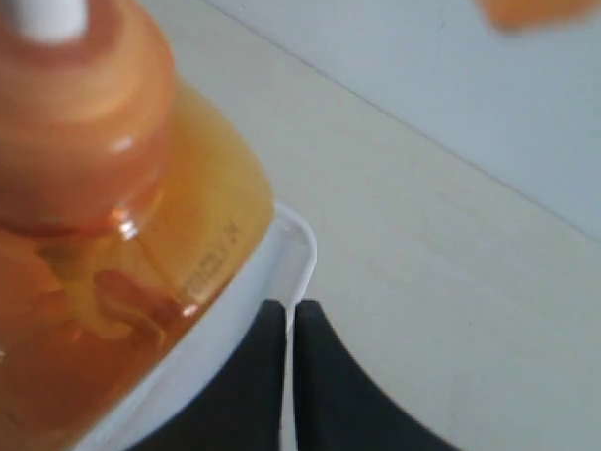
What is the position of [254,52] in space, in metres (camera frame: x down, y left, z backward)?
(-0.152, 0.041, -0.424)

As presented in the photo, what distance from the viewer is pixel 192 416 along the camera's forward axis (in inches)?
2.75

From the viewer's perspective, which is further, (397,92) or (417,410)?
(397,92)

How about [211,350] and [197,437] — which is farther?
[211,350]

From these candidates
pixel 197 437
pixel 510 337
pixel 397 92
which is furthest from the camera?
pixel 397 92

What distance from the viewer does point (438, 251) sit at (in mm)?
391

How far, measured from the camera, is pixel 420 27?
1.220 ft

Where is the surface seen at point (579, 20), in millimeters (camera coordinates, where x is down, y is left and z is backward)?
(-137, -186, -321)

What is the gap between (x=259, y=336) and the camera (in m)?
0.10

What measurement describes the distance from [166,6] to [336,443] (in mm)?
428

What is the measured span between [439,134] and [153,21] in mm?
267

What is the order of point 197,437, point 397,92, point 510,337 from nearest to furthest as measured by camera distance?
1. point 197,437
2. point 510,337
3. point 397,92

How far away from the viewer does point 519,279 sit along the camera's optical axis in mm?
407

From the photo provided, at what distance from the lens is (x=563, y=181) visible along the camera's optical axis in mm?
429

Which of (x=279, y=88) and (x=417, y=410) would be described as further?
(x=279, y=88)

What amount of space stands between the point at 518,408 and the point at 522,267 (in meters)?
0.12

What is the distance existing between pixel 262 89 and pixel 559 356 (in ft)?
1.04

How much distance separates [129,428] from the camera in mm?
263

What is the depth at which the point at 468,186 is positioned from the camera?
1.437ft

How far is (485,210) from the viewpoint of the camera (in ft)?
1.41

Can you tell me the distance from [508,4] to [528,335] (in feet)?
0.80

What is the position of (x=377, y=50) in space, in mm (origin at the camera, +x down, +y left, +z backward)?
(-146, -64, -403)

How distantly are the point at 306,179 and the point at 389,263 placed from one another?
0.09m
